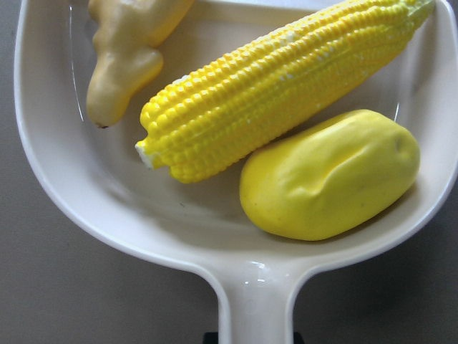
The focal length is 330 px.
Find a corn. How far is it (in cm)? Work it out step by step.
Position in the image: (220, 112)
Opposite edges: (262, 36), (309, 117)
Apparent span = sqrt((309 - 262)^2 + (117 - 36)^2) = 94 px
Real span: about 4.6 cm
Depth = focal length * real span / apparent span = 330 * 4.6 / 94 = 16.1 cm
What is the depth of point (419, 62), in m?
0.20
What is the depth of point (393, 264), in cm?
20.8
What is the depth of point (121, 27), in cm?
17.1
